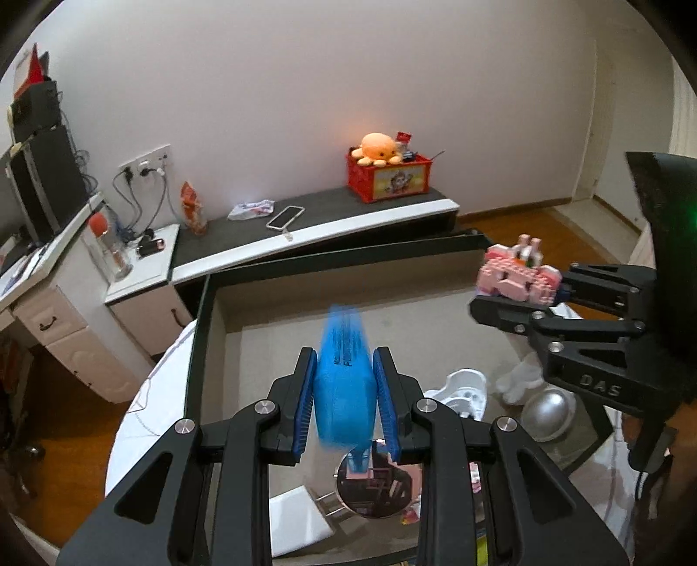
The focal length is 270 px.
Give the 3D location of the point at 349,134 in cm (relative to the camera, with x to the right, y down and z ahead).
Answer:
(3.3, -66.8, 105.1)

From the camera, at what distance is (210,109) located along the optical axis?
763mm

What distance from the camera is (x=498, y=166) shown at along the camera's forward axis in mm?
1467

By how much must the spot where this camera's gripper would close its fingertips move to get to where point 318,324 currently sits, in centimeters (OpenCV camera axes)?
(-2.2, 0.0, 11.5)

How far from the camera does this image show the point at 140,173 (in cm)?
77.0

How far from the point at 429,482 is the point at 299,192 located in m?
1.218

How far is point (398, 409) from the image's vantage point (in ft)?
0.253

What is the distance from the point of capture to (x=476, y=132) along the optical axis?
1234mm

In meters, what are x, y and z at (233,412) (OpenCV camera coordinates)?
(-0.085, 0.099, 0.183)

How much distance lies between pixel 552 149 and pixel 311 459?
2593mm

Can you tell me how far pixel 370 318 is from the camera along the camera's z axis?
249 millimetres

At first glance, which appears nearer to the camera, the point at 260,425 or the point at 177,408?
the point at 260,425

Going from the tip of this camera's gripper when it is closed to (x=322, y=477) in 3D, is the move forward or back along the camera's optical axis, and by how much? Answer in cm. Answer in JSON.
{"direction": "forward", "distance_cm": 1.9}

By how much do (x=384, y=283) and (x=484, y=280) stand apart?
124 mm

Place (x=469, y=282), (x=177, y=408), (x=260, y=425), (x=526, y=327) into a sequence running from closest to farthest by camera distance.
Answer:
(x=260, y=425) → (x=526, y=327) → (x=177, y=408) → (x=469, y=282)

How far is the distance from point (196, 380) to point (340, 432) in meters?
0.118

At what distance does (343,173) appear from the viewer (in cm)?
116.8

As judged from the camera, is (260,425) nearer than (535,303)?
Yes

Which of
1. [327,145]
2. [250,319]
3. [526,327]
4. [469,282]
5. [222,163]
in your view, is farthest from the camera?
[327,145]

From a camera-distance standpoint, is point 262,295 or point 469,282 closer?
point 262,295

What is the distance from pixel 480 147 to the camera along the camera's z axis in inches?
51.85

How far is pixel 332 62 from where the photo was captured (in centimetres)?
80.0

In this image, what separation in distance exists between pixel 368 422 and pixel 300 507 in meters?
0.090

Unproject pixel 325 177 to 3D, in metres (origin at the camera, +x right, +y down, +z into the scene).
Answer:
(-0.076, -0.494, 1.153)

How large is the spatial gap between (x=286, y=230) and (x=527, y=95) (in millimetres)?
1808

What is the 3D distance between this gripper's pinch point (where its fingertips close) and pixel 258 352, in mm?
123

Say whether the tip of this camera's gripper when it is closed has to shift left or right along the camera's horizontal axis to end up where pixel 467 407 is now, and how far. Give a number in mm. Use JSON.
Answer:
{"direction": "right", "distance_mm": 75}
